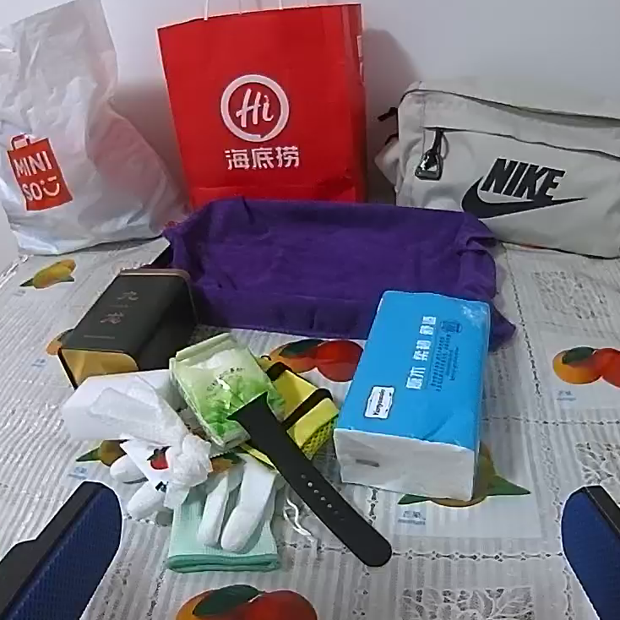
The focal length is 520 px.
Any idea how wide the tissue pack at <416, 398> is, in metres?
0.087 m
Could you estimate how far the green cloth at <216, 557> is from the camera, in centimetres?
28.9 cm
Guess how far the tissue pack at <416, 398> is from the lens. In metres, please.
0.323 m
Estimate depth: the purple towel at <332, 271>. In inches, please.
21.9 in
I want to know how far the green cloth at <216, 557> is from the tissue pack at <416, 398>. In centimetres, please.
15.9 cm
